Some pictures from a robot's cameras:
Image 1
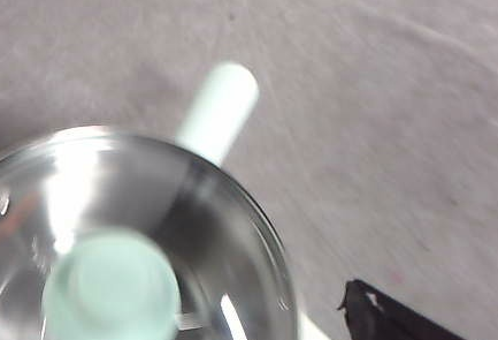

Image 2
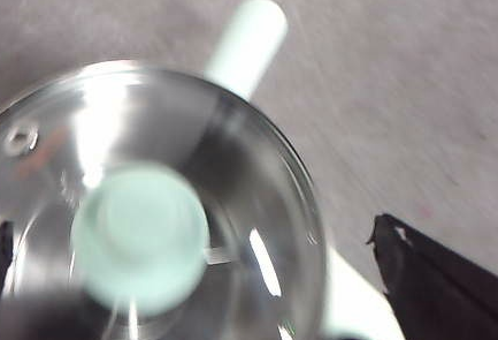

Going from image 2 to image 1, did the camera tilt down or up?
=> up
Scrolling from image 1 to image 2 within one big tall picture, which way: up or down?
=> down
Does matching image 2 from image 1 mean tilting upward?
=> no
